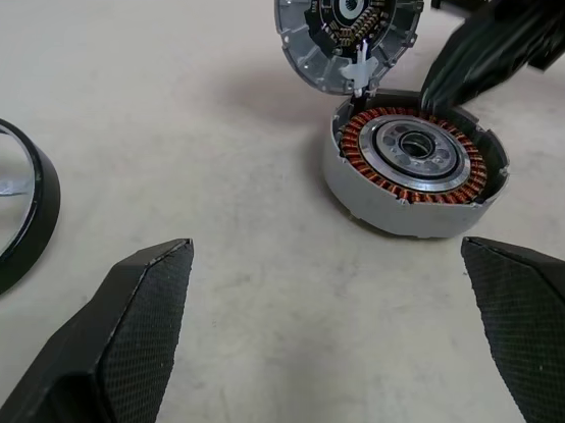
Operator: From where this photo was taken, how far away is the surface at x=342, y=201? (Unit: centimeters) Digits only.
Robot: 20.1
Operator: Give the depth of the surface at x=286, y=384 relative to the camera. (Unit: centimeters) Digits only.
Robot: 15.1
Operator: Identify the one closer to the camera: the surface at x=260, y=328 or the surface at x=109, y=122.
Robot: surface at x=260, y=328
